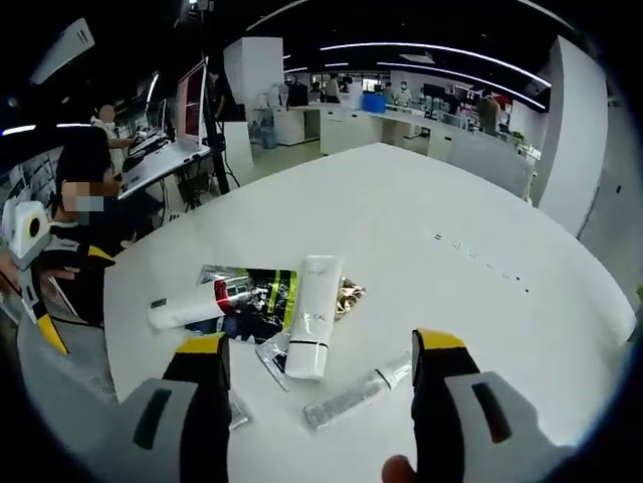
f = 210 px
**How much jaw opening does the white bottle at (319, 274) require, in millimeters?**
Roughly 43 mm.

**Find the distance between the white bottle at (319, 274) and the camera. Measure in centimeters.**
I'd estimate 28.6 cm.

